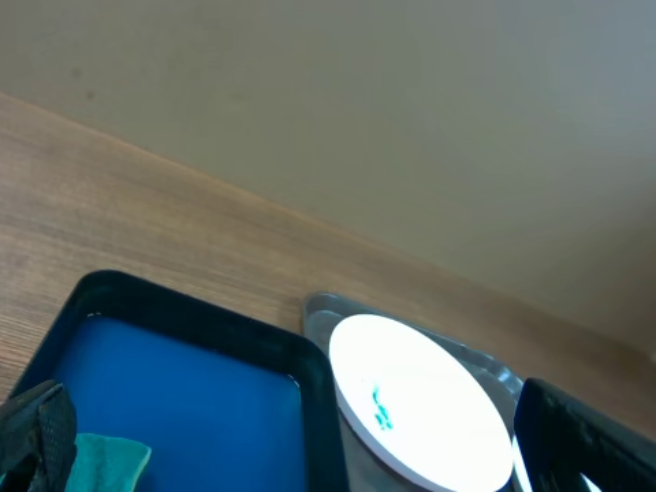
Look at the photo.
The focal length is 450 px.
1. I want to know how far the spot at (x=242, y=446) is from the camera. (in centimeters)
28.2 cm
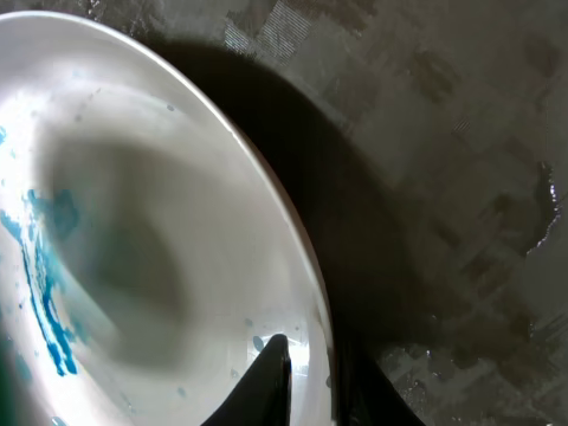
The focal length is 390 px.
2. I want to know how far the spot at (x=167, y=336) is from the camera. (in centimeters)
13.2 cm
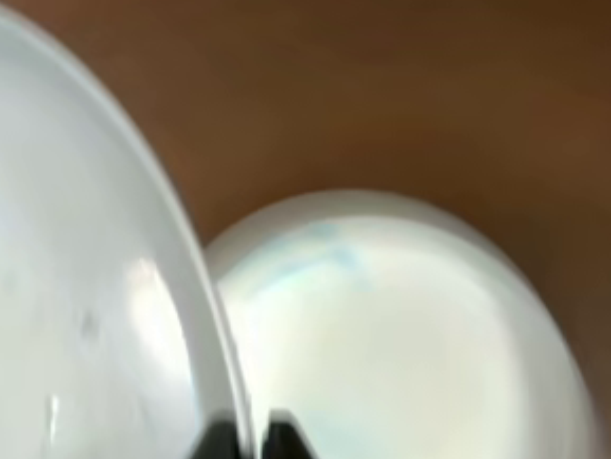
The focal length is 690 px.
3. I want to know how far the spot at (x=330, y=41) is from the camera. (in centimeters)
37.2 cm
